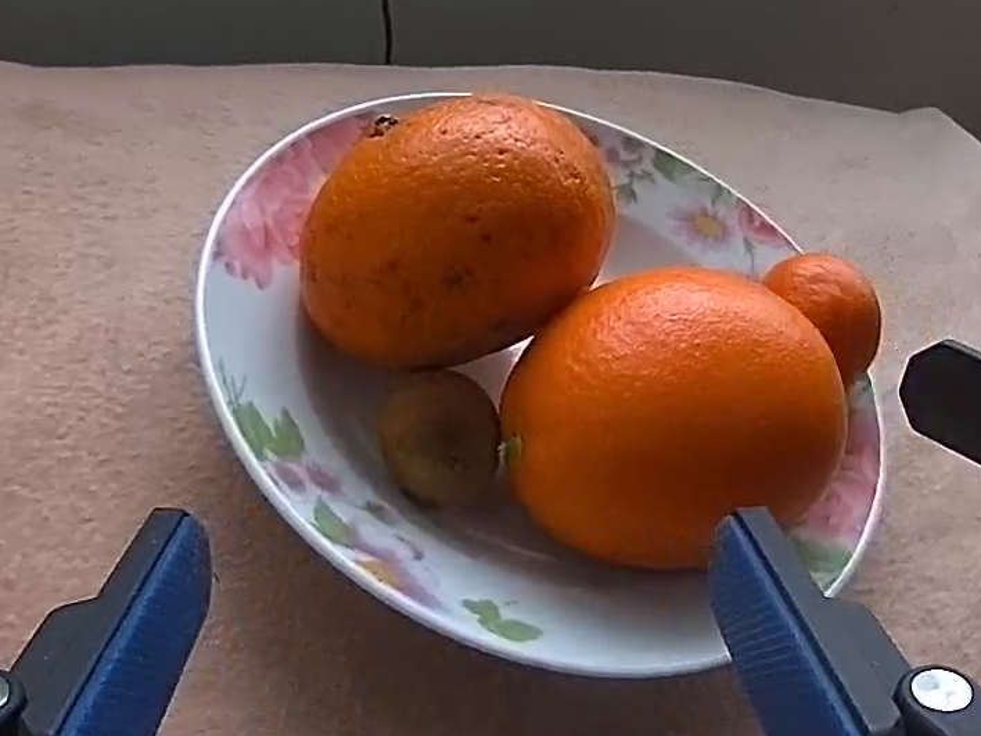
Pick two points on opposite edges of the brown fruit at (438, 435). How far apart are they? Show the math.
Real size ~ 2.9 cm
Opposite edges: (432, 374), (446, 507)
Size in the image = sqrt((446 - 432)**2 + (507 - 374)**2) = 134 px
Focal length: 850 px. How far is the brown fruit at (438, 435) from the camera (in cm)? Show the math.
Depth = focal length * real size / size in the image = 850 * 2.9 / 134 = 18.4 cm
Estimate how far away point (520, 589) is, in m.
0.16
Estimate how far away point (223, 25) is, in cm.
42.3
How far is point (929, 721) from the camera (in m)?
0.07
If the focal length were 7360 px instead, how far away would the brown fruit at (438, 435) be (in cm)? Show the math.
Depth = focal length * real size / size in the image = 7360 * 2.9 / 134 = 159.3 cm
